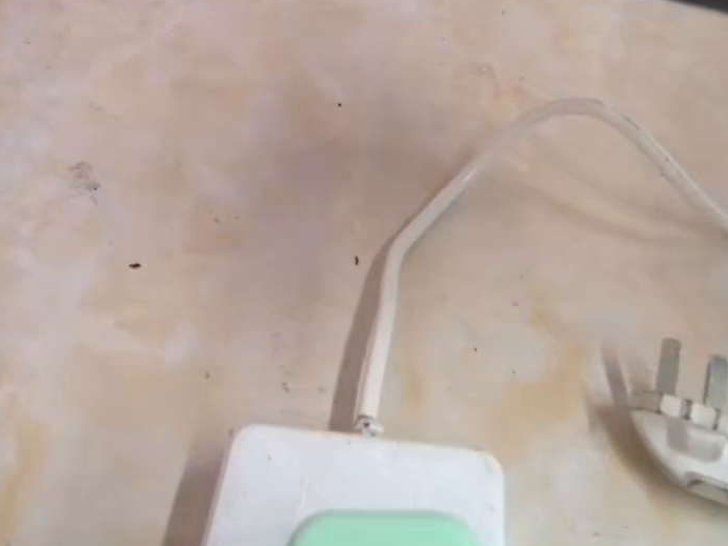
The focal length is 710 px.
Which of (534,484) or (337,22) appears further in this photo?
(337,22)

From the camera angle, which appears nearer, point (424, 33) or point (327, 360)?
point (327, 360)

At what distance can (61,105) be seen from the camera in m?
0.343

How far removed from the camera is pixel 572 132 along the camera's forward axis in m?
0.333

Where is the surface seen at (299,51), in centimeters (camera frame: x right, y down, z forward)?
(-3.4, -11.2, 37.3)

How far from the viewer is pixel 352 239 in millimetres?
292

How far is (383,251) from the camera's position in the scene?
288 mm

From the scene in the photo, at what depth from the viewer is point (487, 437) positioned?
9.36 inches

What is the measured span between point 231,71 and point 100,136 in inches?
2.90

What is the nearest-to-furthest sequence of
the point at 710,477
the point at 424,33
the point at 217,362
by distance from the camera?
the point at 710,477
the point at 217,362
the point at 424,33

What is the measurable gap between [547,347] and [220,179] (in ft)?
0.505

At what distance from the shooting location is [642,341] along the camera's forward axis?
0.261 meters

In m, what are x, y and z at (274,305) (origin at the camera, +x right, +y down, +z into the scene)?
(-0.033, 0.011, 0.270)

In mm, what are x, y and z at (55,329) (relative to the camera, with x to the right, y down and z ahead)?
(-112, 18, 264)

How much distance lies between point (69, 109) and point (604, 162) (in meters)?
0.254

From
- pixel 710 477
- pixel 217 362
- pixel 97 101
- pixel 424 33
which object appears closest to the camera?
pixel 710 477

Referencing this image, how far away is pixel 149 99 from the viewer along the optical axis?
0.347 m

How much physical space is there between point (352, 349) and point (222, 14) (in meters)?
0.224

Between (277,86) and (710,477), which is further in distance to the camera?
(277,86)

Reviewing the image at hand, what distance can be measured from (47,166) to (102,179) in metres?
0.027

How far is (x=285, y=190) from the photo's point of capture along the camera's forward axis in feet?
1.011

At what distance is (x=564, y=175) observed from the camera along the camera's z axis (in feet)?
1.030

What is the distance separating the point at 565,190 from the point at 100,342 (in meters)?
0.198
